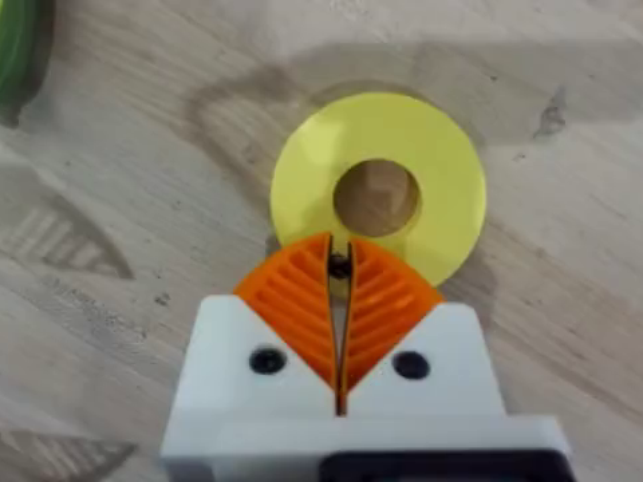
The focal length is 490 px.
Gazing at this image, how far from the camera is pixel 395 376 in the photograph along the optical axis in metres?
0.125

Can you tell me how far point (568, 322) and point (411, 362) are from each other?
12.9 centimetres

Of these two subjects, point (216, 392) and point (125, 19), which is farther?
point (125, 19)

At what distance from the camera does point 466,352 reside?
0.440ft

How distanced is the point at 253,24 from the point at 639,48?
0.516ft

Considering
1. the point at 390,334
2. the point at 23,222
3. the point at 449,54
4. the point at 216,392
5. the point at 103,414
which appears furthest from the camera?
the point at 103,414

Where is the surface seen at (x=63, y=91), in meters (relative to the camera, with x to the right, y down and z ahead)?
(-0.112, -0.065, 0.212)

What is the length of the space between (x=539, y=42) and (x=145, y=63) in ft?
0.537

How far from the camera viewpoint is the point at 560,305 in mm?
223

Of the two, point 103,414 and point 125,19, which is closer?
point 125,19

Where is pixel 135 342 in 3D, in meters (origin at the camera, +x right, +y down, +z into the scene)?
(-0.090, 0.049, 0.239)

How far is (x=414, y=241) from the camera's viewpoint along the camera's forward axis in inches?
8.02

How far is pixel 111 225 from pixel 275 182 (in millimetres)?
83

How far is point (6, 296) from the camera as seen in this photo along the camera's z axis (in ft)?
0.778

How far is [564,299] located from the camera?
0.222 metres

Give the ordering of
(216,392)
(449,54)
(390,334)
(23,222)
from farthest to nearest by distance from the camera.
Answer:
(23,222)
(449,54)
(390,334)
(216,392)

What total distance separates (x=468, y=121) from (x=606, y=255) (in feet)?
0.284

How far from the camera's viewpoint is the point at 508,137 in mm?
207

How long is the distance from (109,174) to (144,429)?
0.423ft

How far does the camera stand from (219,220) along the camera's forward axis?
0.222 meters

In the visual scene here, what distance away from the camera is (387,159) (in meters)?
0.209

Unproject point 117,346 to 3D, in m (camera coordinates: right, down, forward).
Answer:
(-0.099, 0.051, 0.240)

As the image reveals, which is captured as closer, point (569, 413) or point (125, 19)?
point (125, 19)
